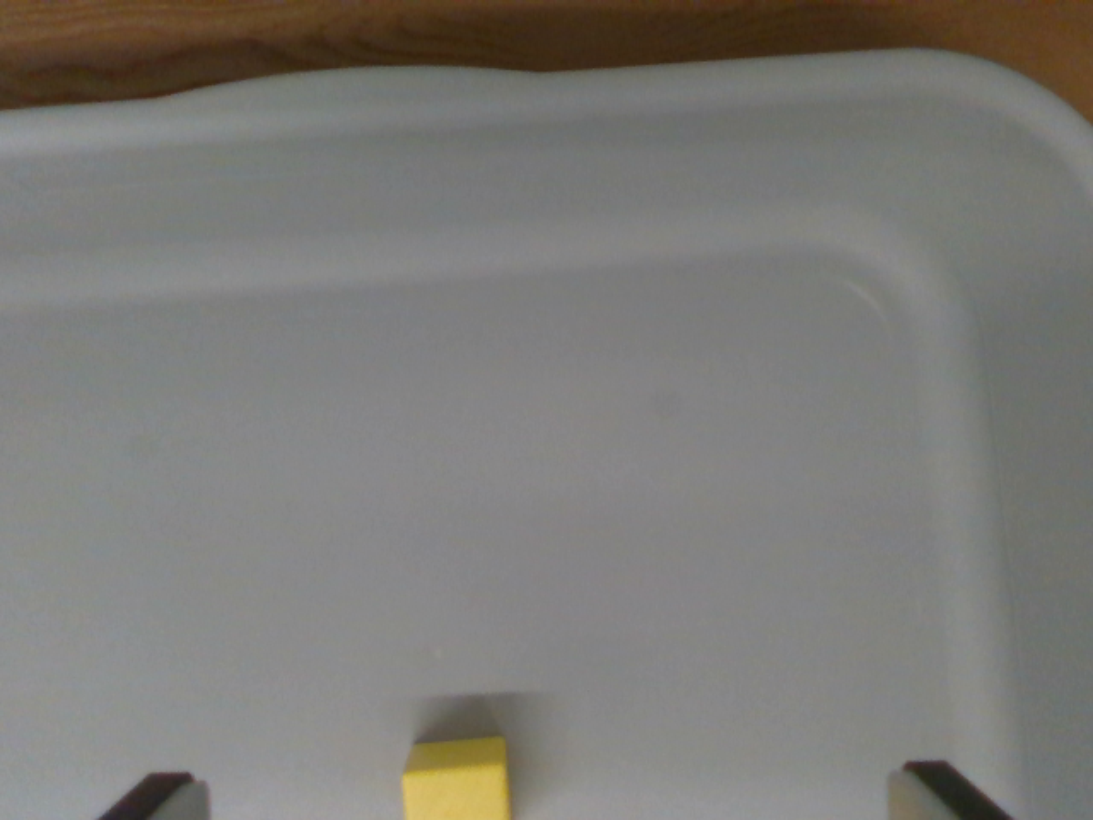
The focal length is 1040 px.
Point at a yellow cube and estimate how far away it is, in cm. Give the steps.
Location: (458, 779)
Endpoints: (402, 777), (508, 777)
Size in pixels = 508 - 402 = 106 px
Physical size ≈ 4.5 cm
Depth = focal length · physical size / size in pixels = 1040 · 4.5 / 106 = 44.2 cm
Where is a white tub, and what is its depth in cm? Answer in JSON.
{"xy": [955, 205], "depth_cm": 45.4}
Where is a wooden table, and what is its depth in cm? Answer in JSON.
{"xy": [257, 43], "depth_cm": 49.8}
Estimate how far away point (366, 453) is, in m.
0.50
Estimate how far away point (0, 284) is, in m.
0.48
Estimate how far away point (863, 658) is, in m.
0.50
